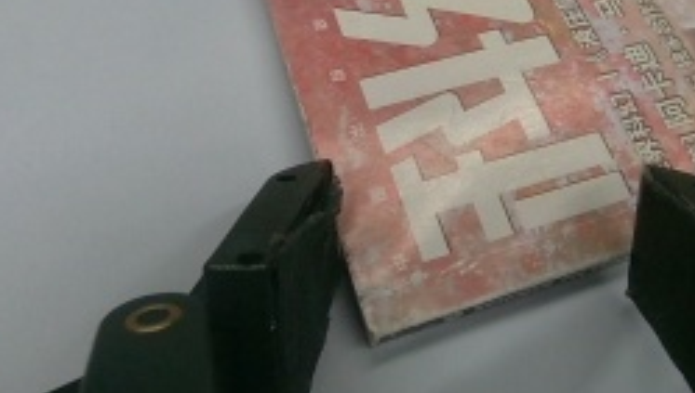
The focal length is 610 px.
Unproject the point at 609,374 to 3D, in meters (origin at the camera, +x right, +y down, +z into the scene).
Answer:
(0.045, 0.031, 0.100)

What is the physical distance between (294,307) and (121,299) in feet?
0.157

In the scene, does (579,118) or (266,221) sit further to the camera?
(579,118)

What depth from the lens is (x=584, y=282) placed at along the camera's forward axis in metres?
0.098

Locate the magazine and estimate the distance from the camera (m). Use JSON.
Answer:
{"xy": [618, 23], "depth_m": 0.114}

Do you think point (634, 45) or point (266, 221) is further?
point (634, 45)

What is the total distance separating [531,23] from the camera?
114 mm

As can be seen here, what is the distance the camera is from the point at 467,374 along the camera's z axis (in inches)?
3.99

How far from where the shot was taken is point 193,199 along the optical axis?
0.118m

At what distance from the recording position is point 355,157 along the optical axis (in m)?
0.103

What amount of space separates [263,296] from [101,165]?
0.067 m

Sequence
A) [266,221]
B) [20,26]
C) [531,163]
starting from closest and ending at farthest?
[266,221]
[531,163]
[20,26]

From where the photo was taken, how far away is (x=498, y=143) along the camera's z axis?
0.331 feet

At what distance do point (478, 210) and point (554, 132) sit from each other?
0.019m

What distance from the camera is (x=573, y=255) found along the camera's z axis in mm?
96

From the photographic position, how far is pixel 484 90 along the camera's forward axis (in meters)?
0.106

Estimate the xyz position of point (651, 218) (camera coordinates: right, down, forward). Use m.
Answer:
(0.044, 0.003, 0.082)

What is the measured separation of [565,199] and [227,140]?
6.6 cm
